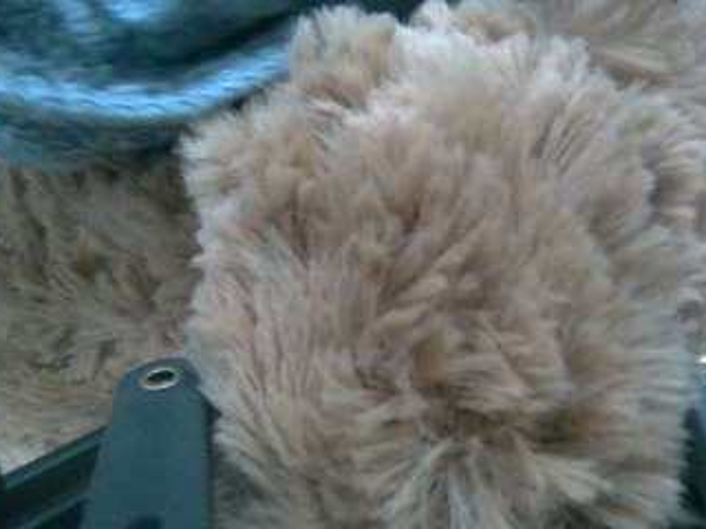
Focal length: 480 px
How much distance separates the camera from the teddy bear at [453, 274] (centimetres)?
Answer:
6.5
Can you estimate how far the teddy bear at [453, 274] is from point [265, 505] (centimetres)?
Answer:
4.2
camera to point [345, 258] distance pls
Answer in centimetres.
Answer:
6.9
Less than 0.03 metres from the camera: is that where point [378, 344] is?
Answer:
no
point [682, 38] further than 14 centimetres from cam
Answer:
no
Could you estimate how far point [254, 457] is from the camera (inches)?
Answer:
2.7
